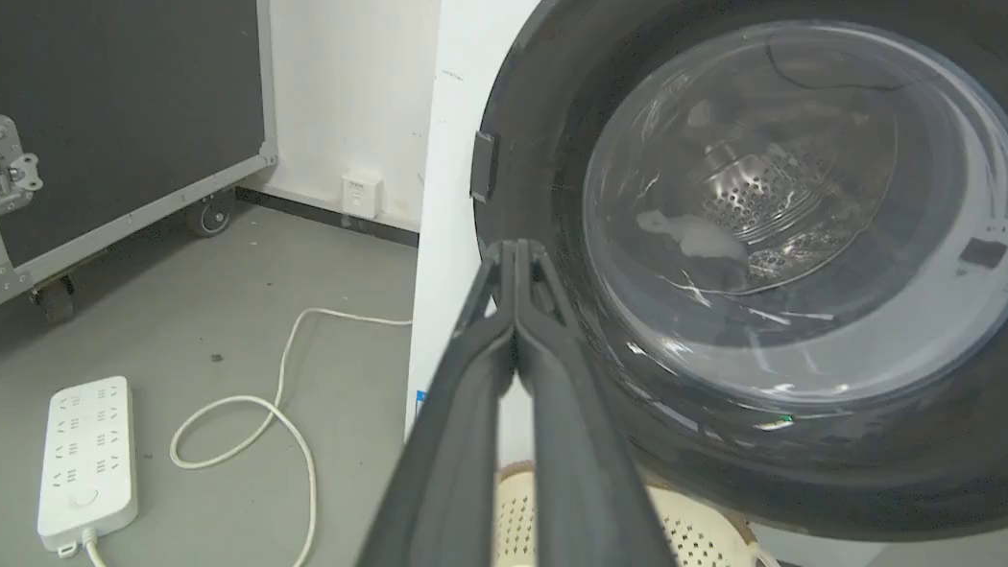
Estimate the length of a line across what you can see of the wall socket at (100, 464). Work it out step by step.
Actual size ≈ 10.6 cm
Opposite edges: (43, 469), (133, 462)
Apparent size = √((133 - 43)² + (469 - 462)²) = 90 px
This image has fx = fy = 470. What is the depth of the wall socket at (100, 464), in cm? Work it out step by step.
Distance from the camera = focal length · actual size / apparent size = 470 · 10.6 / 90 = 55.4 cm
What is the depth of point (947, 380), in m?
0.395
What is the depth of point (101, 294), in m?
0.884
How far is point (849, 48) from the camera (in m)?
0.349
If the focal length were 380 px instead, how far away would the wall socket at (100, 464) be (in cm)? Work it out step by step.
Distance from the camera = focal length · actual size / apparent size = 380 · 10.6 / 90 = 44.8 cm
